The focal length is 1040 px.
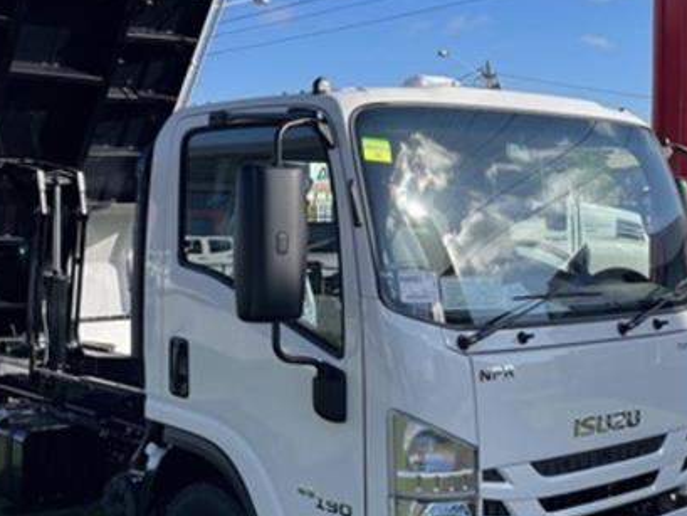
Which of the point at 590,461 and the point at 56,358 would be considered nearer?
the point at 590,461

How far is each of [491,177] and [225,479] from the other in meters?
1.57

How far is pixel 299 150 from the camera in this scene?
3760 millimetres

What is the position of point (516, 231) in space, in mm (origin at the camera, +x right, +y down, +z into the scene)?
(617, -98, 3861)

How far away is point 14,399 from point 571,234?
389 centimetres

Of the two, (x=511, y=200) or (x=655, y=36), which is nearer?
(x=511, y=200)

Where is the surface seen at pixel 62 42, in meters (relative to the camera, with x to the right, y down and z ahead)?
(-1.77, -1.36, 6.42)

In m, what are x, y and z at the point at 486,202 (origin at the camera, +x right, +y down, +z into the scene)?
(0.50, -0.20, 3.81)

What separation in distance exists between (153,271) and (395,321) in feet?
4.63

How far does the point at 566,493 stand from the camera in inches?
147

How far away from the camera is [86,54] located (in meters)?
6.53

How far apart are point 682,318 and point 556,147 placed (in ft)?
2.72

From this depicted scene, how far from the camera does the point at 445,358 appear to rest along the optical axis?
3431 millimetres

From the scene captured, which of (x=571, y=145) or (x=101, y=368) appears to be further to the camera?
(x=101, y=368)

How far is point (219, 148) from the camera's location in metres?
4.18

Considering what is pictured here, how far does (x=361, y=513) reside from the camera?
349 centimetres

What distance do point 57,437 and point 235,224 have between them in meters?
2.57

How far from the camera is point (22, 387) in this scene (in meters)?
6.37

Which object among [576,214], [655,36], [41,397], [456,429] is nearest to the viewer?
[456,429]

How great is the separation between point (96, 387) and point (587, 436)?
2781 millimetres

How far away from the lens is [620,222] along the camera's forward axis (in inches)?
167

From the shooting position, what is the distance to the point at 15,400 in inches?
249

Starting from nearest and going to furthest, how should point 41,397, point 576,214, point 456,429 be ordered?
point 456,429
point 576,214
point 41,397
